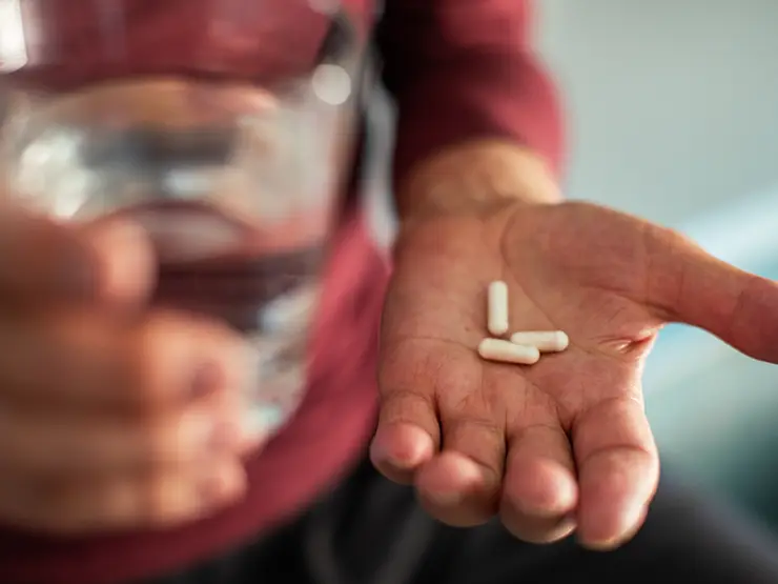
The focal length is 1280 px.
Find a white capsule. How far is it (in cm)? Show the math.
Position in the image: (508, 351)
Opposite edges: (478, 347), (539, 357)
Span in pixels = √((539 - 478)² + (357 - 347)²) = 62 px
Real span ≈ 2.0 cm
Distance from the camera = focal length × real span / span in pixels = 1280 × 2.0 / 62 = 41.3 cm
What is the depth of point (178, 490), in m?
0.47
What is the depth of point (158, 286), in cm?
46.1
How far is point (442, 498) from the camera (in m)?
0.37
